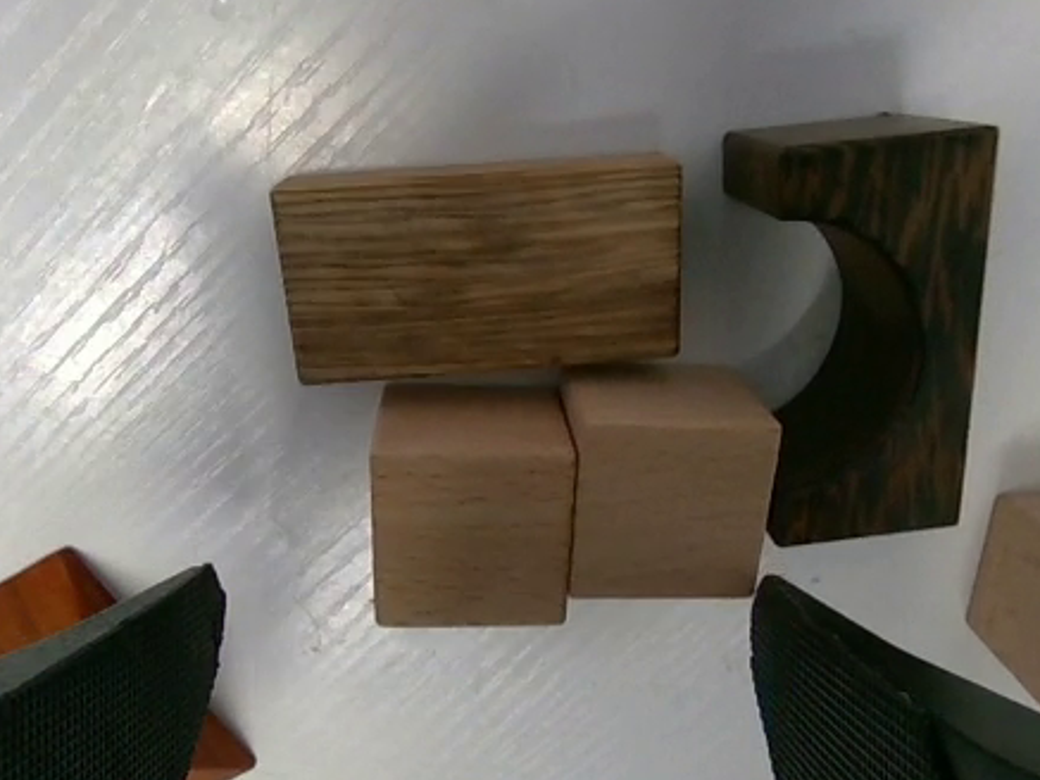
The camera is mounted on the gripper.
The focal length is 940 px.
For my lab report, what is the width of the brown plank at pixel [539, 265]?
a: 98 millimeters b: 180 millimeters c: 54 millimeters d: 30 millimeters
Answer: d
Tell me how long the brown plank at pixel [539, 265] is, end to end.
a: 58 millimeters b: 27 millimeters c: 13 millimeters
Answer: a
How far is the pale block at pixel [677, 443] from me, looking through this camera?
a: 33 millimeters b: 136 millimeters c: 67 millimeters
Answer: b
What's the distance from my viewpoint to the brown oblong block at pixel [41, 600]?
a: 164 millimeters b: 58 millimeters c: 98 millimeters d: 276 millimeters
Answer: a
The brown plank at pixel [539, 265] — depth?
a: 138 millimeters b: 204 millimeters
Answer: a
